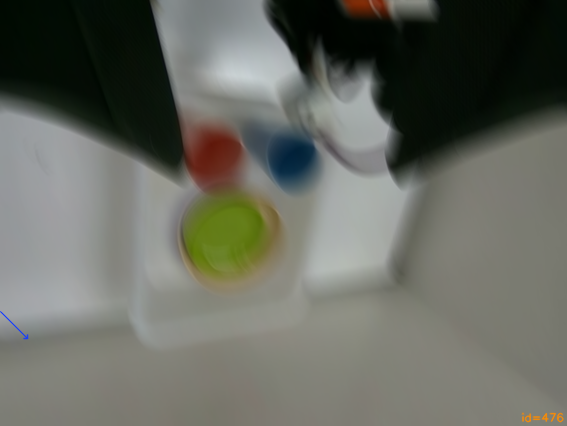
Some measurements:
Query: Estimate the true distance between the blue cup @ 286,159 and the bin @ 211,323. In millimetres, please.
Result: 309 mm
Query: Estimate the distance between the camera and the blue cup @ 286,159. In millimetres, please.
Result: 579 mm
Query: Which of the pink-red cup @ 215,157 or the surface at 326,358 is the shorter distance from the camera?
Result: The pink-red cup @ 215,157
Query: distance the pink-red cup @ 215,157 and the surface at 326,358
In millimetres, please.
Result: 443 mm
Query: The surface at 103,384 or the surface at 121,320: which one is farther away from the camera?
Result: The surface at 121,320
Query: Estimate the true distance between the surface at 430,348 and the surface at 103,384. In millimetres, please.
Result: 651 mm
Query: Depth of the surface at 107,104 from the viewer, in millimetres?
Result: 79 mm
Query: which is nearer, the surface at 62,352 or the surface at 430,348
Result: The surface at 62,352
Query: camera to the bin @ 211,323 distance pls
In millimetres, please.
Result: 600 mm
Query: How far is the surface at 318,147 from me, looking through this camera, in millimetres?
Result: 577 mm
